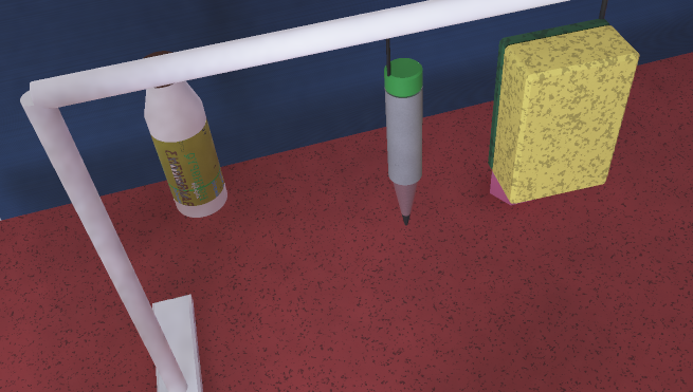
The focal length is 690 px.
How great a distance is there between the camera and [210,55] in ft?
0.978

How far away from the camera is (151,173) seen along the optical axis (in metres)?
0.780

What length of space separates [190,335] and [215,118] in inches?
12.27

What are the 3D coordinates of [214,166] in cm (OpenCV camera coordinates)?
(-11.2, -2.5, 58.2)

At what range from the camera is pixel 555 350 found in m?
0.489

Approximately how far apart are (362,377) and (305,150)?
248mm

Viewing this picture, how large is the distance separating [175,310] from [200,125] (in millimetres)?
146

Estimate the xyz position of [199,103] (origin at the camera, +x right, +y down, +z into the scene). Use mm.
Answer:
(-117, -74, 544)

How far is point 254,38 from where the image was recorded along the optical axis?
0.992 ft

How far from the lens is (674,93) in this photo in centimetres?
67.4

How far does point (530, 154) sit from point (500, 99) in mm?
32

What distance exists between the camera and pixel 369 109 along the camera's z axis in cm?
80.4

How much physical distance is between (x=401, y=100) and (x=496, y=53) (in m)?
0.496

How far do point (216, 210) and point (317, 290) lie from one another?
130 mm

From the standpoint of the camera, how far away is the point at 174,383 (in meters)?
0.458

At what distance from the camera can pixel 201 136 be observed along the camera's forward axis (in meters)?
0.553

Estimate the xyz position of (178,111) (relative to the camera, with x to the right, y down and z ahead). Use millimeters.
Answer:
(-130, -65, 527)

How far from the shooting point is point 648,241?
1.804 feet
